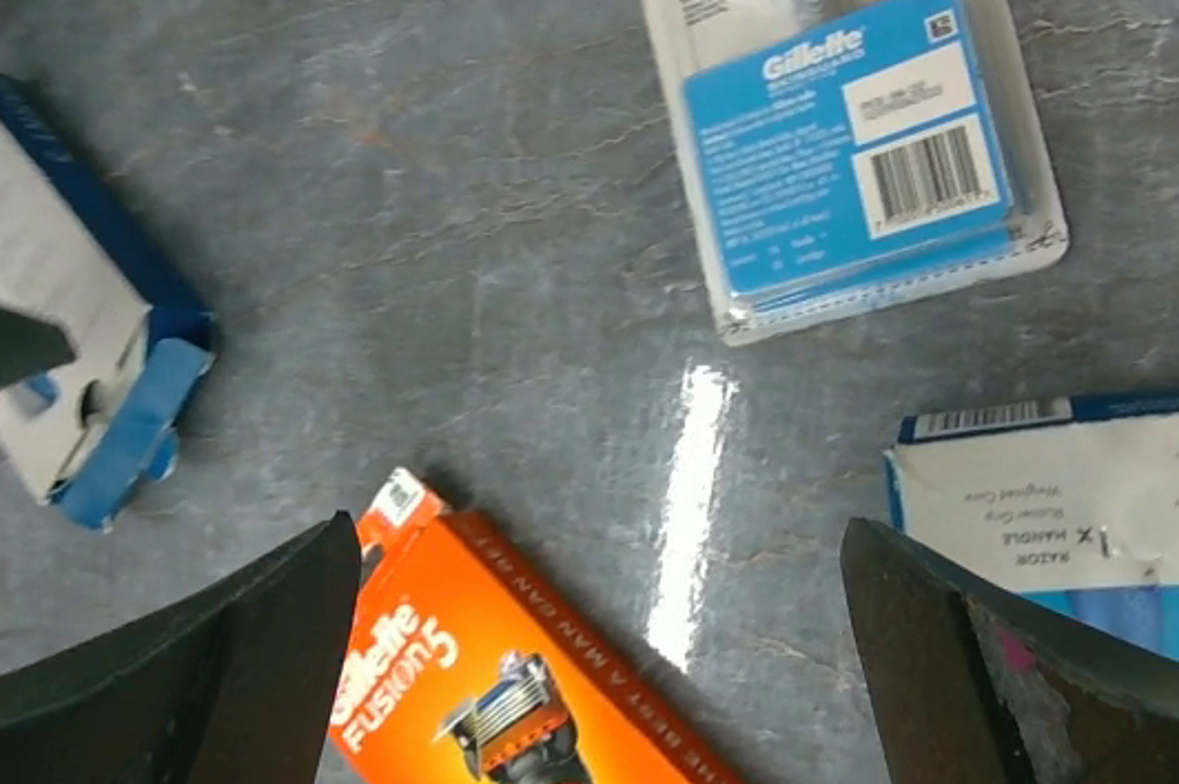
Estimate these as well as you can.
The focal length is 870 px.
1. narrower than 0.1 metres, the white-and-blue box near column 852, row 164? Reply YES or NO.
YES
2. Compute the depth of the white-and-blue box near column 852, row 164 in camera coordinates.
About 242 millimetres.
